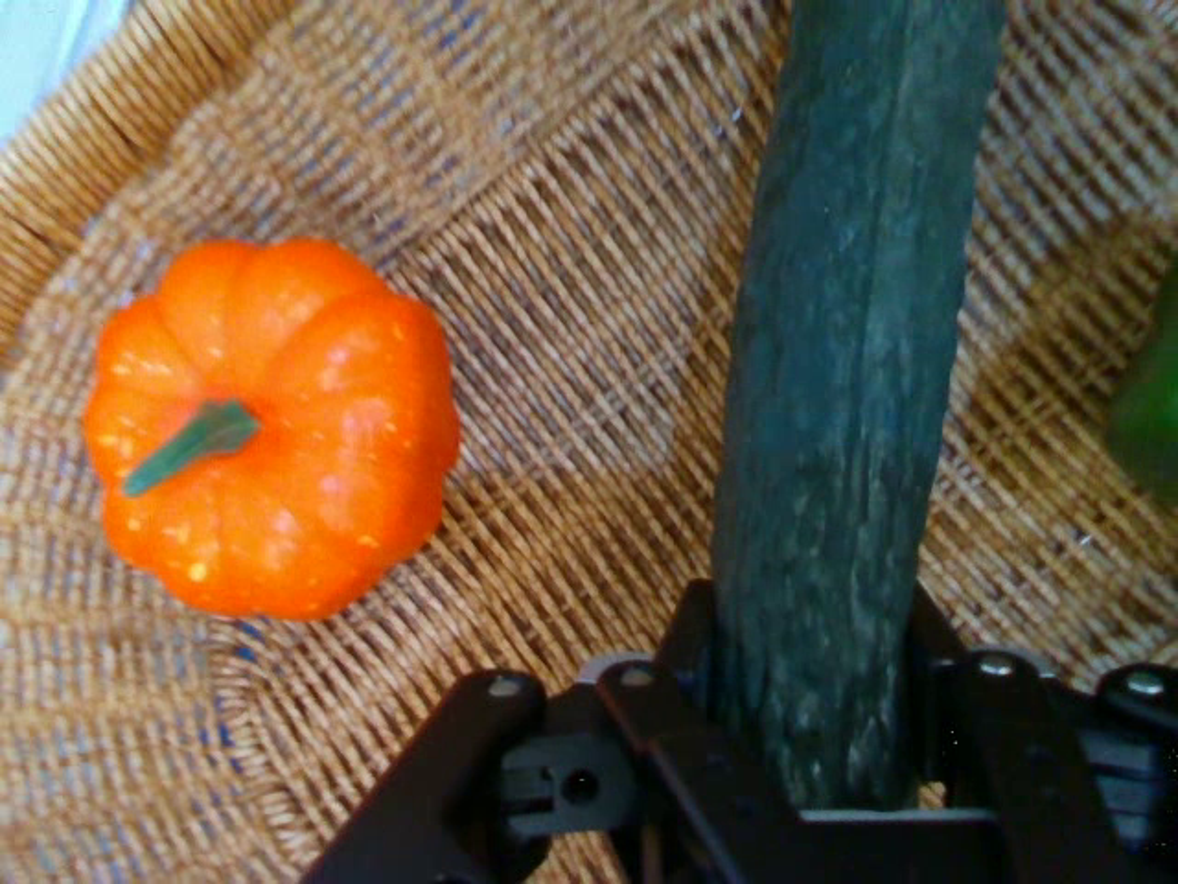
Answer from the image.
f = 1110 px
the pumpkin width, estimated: 7.4 centimetres
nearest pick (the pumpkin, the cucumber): the cucumber
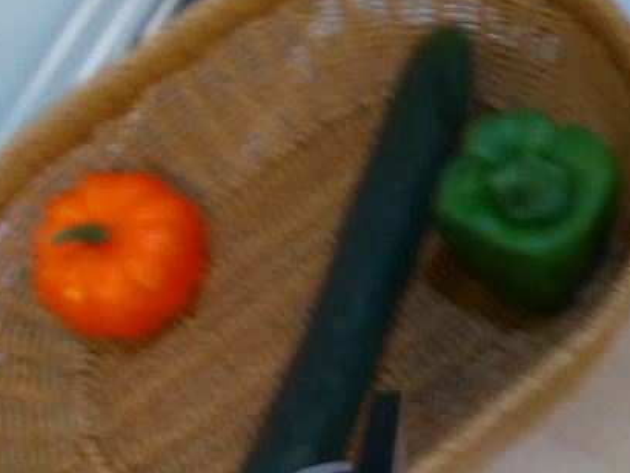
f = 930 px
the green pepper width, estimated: 7.5 centimetres
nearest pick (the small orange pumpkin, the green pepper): the green pepper
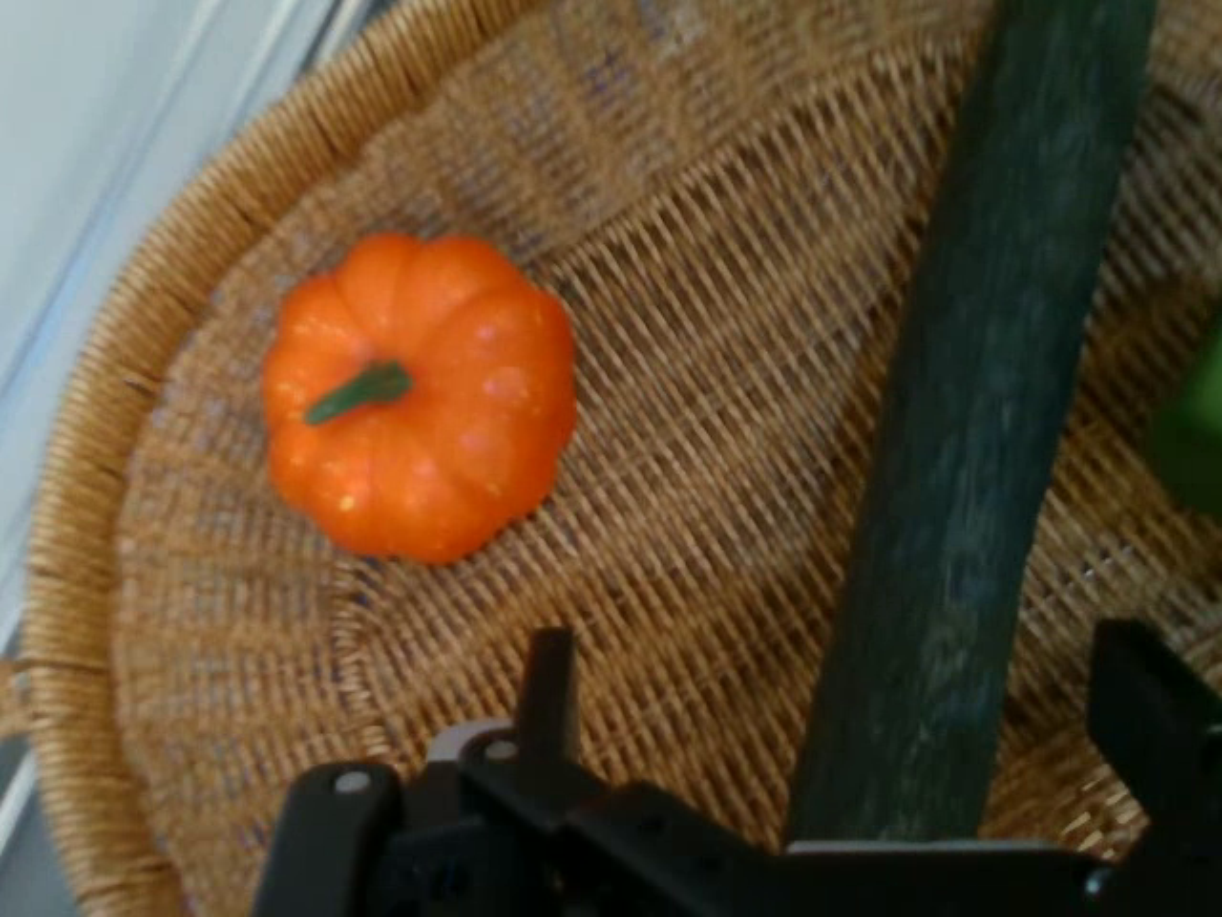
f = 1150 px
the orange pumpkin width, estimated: 7.4 centimetres
